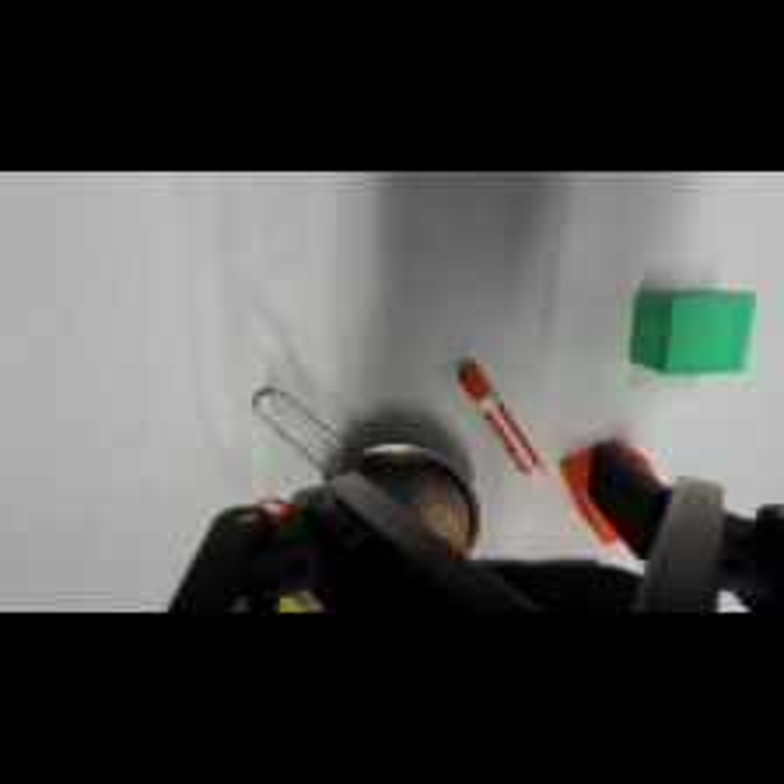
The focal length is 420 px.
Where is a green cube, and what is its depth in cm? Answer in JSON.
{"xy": [677, 334], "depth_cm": 29.8}
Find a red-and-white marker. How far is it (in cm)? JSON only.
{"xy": [470, 379], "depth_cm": 35.0}
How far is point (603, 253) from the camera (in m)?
0.334
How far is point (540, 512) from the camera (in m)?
0.396
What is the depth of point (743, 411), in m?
0.366
